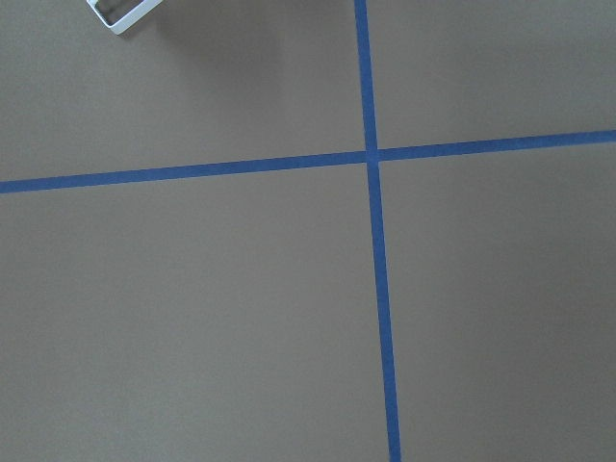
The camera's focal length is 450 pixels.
> Judge whether pixel (590, 222) lies more than 300 mm away from the camera.
[A] Yes
[B] No
A
> What's the distance from my viewpoint to pixel (376, 76)?
[A] 565 mm
[B] 366 mm
B
> Give the depth of pixel (119, 157) relative to the camera.
[A] 375 mm
[B] 223 mm
A
> What is the true 3D distance from pixel (219, 343) to pixel (361, 395)?
[A] 126 mm
[B] 178 mm
A
> please estimate depth for pixel (361, 395)
[A] 190 mm
[B] 374 mm
[C] 266 mm
B
> I want to know how far pixel (246, 405) is from the camera.
[A] 611 mm
[B] 378 mm
B
